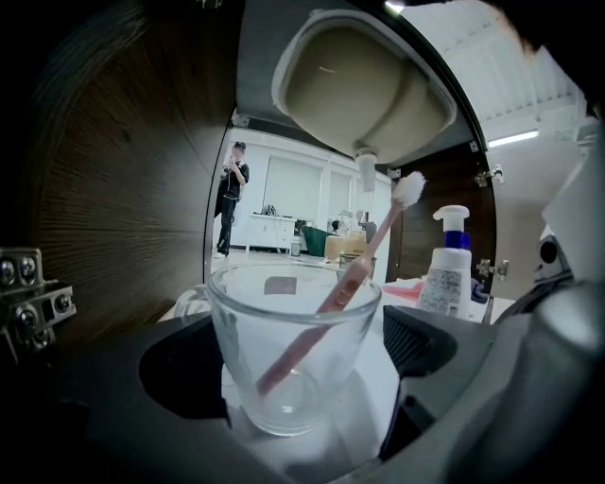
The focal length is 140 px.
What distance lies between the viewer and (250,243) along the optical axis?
289.6cm

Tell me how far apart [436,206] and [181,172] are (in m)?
0.750

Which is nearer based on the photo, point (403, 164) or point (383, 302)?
point (383, 302)

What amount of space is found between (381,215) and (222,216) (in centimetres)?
457.9

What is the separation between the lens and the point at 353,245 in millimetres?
2687

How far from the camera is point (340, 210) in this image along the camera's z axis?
4.286 m

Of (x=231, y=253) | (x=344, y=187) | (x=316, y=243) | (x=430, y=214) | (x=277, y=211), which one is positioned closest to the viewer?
(x=430, y=214)

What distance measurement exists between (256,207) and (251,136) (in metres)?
1.843

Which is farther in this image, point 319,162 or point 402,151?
point 319,162

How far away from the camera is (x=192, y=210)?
228 millimetres

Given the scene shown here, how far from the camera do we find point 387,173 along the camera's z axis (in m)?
0.624

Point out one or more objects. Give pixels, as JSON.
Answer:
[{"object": "sink bowl", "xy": [369, 86]}, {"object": "glass", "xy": [288, 345]}]

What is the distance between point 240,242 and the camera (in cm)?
328.9

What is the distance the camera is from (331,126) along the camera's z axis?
29.2 centimetres

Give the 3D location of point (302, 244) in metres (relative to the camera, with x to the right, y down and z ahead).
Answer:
(-0.045, 0.099, 3.613)

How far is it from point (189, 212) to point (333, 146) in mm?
390

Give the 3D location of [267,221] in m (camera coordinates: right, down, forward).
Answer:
(-0.788, -0.394, 2.913)

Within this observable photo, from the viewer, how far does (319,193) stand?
161.69 inches
